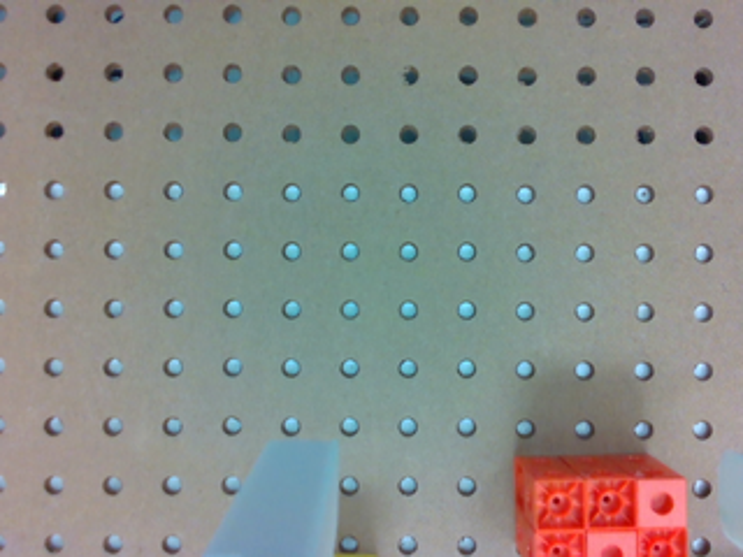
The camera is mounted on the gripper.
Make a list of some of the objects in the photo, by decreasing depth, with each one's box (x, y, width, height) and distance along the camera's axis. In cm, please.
1. red plastic cube block: [515, 457, 70, 72], 27.3 cm
2. red plastic cube block: [564, 455, 72, 74], 27.3 cm
3. red plastic cube block: [625, 455, 62, 74], 27.2 cm

